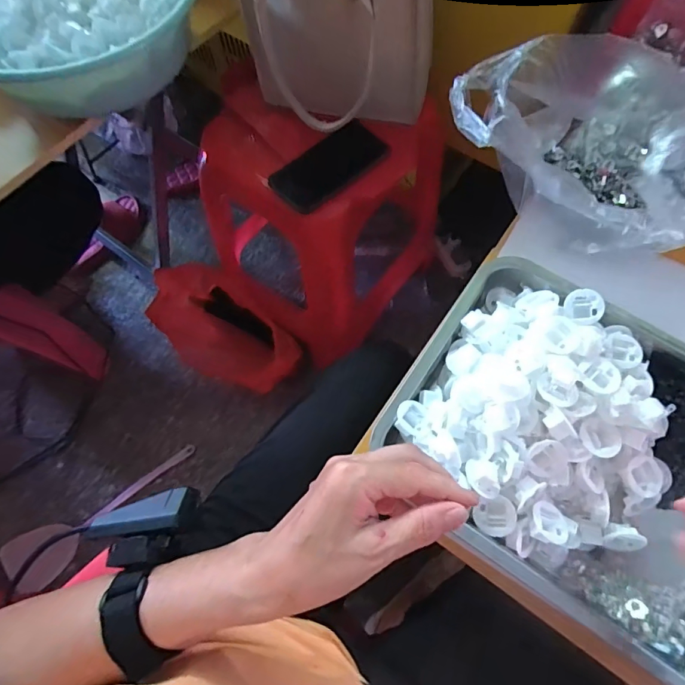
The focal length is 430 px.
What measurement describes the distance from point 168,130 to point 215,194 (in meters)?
0.334

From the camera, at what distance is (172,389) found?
1231 mm

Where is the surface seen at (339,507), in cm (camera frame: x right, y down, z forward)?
(-0.2, 9.6, 25.2)

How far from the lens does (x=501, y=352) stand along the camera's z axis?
0.399m

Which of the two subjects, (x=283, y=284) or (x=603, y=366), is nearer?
(x=603, y=366)

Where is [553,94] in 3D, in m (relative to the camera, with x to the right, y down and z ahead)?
(0.221, -0.258, 0.434)

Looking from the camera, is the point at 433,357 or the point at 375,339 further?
the point at 375,339

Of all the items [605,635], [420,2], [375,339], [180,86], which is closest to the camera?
[605,635]

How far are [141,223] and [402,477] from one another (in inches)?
61.69

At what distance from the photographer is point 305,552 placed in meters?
0.251

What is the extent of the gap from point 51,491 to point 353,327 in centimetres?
88.9

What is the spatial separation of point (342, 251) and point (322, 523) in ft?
1.597

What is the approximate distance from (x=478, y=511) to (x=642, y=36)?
1.956ft

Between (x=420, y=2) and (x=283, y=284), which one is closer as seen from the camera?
(x=420, y=2)

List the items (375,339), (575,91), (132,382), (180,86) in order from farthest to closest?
(180,86) > (132,382) > (375,339) > (575,91)

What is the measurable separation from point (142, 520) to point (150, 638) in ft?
0.229

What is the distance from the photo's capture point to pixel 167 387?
1.225 metres

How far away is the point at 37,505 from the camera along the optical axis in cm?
111.0

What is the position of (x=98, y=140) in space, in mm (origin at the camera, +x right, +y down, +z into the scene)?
(-895, -742, 1587)

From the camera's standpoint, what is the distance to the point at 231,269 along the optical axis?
37.04 inches

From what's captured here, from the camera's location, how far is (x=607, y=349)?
0.394 metres

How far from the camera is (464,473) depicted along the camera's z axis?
359 mm

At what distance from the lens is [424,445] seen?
1.230ft
